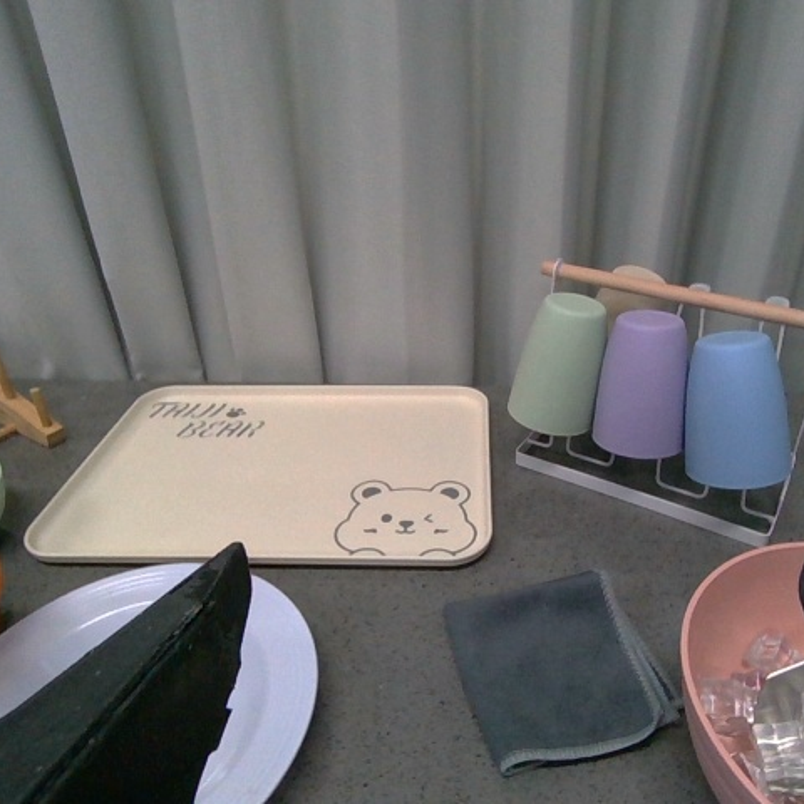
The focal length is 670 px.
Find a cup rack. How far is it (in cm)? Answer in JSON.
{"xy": [659, 486], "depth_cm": 59.4}
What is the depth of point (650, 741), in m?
0.389
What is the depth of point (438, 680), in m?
0.431
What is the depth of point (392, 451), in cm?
66.2
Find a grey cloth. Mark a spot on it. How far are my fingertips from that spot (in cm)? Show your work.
Where the fingertips would meet: pixel (508, 560), depth ≈ 10.0 cm
Grey cloth: pixel (565, 685), depth ≈ 41.5 cm
Ahead = object depth − fingertip depth = 41.5 − 10.0 = 31.5 cm
Right of the fingertips ≈ 6.0 cm
Down from the fingertips ≈ 15.0 cm
Total distance = √(ahead² + right² + down²) = √(31.5² + 6.0² + 15.0²) = 35.4 cm
